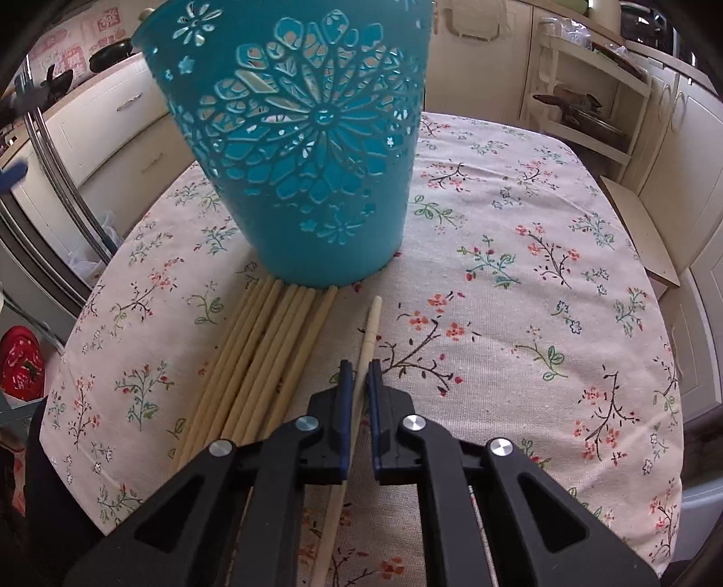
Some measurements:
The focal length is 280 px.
[INFO] the point at (442, 324) vs the point at (465, 125) nearer: The point at (442, 324).
[INFO] the point at (196, 405) vs the point at (524, 199) nearer: The point at (196, 405).
[INFO] the point at (250, 401) vs the point at (427, 200) nearer: The point at (250, 401).
[INFO] the point at (277, 245) range from camera: 12.9 centimetres.
